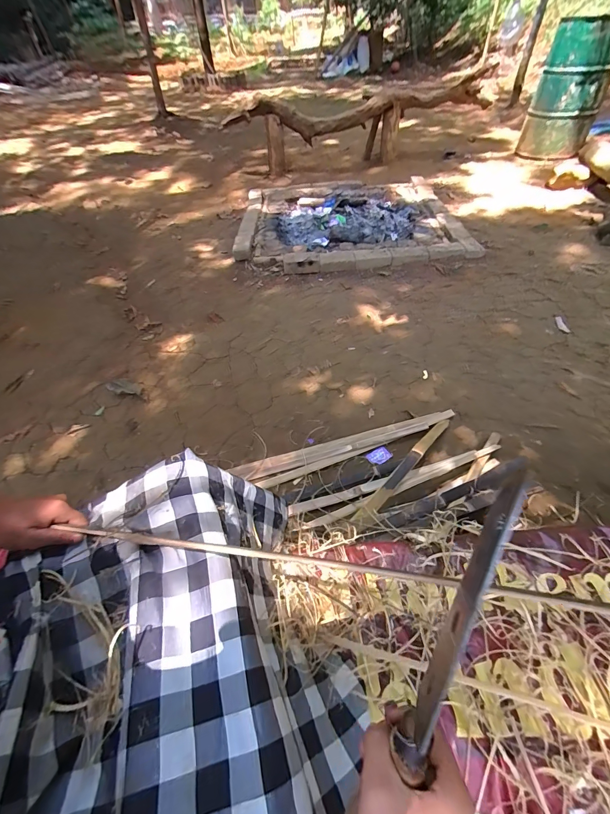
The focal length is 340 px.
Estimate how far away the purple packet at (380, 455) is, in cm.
123.3
